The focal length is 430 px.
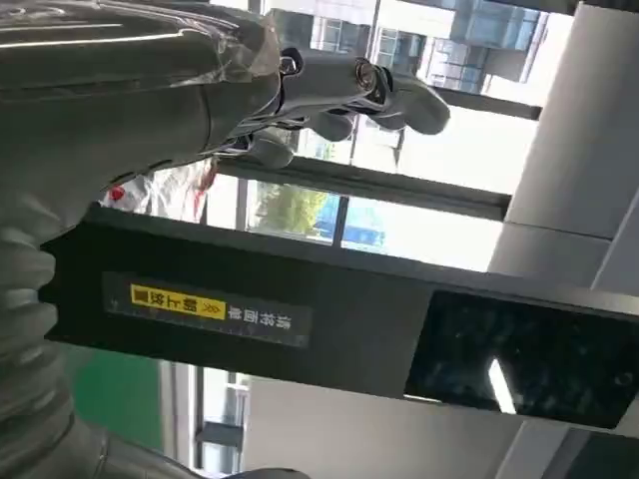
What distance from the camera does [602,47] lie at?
1.039m

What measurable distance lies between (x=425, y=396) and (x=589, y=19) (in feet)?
3.659

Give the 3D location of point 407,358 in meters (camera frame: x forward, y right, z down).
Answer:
(0.361, 0.076, 0.102)

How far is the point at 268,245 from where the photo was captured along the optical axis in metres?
0.345

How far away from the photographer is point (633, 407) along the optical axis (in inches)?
14.19

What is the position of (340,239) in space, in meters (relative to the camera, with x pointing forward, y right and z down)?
(1.495, 0.077, 0.002)

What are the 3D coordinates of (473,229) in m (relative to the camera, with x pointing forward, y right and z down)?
(1.384, 0.511, -0.034)

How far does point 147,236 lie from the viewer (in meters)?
0.344

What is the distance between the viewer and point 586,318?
0.339 meters

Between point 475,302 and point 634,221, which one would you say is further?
point 634,221

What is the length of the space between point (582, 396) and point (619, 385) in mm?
33

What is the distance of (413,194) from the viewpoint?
4.506 feet

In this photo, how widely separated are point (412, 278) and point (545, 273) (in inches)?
46.32

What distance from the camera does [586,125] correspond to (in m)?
1.118

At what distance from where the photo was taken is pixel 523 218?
1.255m

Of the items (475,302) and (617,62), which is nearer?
(475,302)

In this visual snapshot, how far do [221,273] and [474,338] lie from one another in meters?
0.217

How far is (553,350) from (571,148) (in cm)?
101.0

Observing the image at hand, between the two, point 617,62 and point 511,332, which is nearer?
point 511,332

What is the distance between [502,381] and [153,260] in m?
0.312

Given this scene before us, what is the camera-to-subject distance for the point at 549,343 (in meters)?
0.348
